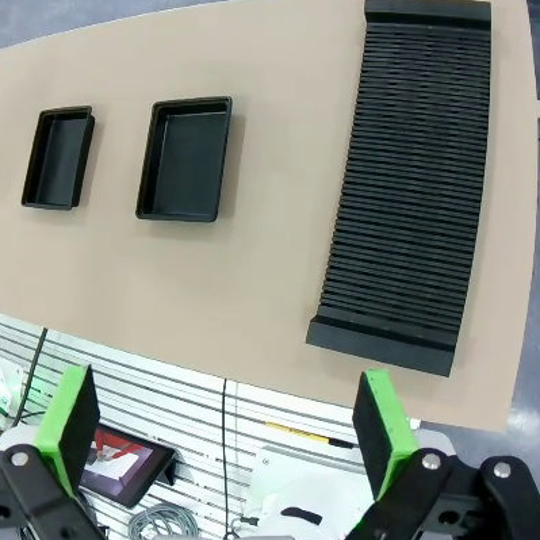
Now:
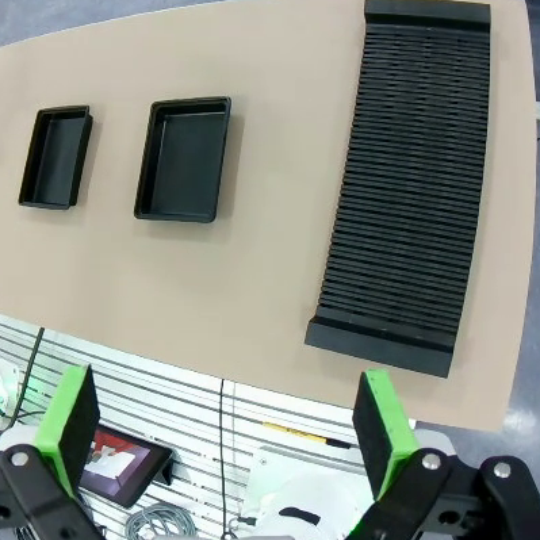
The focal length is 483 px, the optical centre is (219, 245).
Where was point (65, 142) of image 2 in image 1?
[67, 143]
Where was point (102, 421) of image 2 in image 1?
[103, 421]
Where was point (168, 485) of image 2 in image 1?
[171, 485]
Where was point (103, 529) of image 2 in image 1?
[105, 529]
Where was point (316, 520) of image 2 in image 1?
[318, 520]
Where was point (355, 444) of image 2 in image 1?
[356, 444]
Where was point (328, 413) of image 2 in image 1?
[330, 413]
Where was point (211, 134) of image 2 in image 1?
[213, 134]
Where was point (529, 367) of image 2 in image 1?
[534, 367]
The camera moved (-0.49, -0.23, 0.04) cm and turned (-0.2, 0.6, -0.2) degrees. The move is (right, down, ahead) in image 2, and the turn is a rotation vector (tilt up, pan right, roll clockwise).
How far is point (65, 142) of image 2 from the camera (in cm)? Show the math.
Match in image 1: (67, 143)
Lens distortion: too large to triangulate
Depth by eye ≈ 85.9 cm
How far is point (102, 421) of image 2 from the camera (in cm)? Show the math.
Match in image 1: (103, 421)
Lens distortion: too large to triangulate
Depth by eye ≈ 91.2 cm
